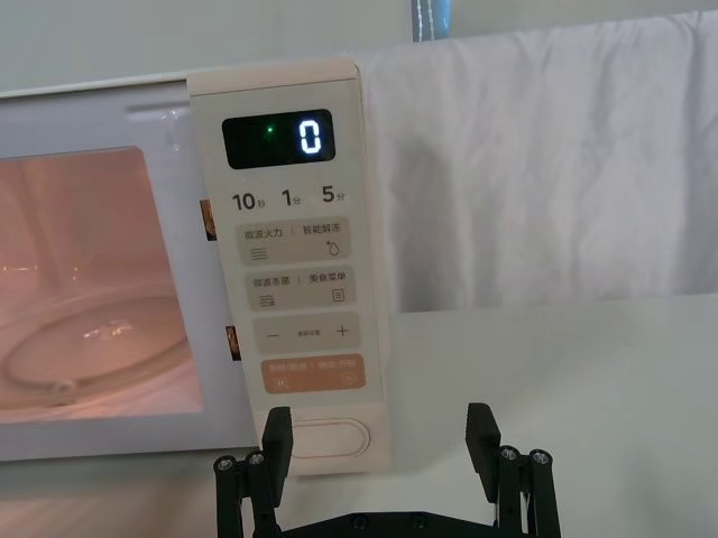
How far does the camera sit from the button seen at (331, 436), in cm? I'd say 26.7 cm.
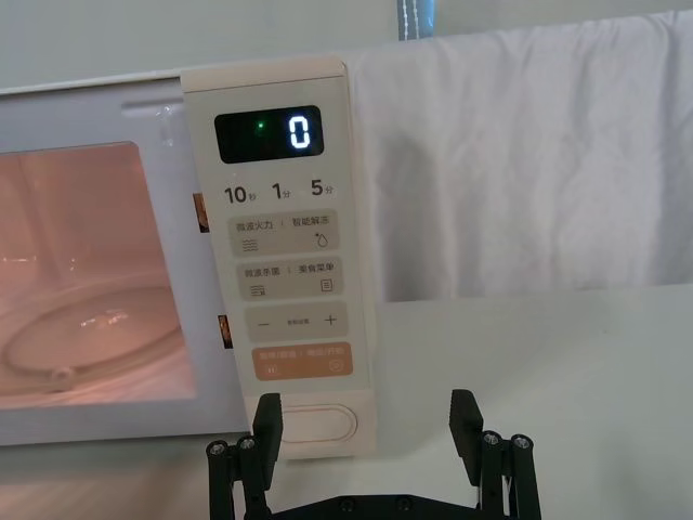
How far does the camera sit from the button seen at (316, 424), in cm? I'd say 26.8 cm.
